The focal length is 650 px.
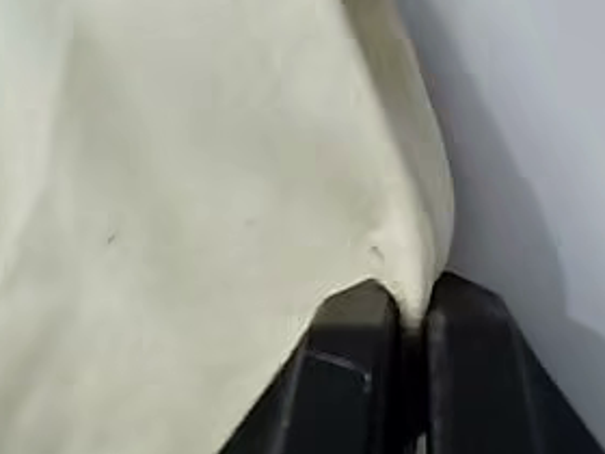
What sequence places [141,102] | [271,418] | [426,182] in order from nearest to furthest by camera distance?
[271,418] → [426,182] → [141,102]

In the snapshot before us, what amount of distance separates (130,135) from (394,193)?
2.11 inches

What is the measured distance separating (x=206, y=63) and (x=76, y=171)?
3.3cm

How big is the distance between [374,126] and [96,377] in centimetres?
6.4

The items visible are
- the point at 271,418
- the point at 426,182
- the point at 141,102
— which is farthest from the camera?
the point at 141,102

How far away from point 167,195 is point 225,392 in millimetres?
35

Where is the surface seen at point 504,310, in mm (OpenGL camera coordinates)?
(24, -10, -74)

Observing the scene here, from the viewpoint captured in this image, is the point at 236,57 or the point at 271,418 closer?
the point at 271,418

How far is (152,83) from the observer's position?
4.76 inches

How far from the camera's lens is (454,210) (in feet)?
0.302

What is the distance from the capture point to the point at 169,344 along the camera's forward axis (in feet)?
0.373

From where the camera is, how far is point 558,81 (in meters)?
0.091

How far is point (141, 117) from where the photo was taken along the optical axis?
122 millimetres

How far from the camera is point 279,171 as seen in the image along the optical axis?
0.107 metres

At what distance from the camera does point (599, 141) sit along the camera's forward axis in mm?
87

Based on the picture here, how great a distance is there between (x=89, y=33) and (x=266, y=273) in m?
0.058

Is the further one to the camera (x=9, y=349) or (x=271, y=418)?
(x=9, y=349)

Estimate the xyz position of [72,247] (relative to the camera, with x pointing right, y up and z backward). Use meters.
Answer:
(-0.040, -0.004, -0.126)

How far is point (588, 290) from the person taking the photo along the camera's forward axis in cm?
8.5

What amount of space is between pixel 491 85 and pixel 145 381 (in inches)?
2.88

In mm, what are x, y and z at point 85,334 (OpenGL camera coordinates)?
(-37, -19, -121)

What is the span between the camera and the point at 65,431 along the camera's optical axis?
0.117 meters
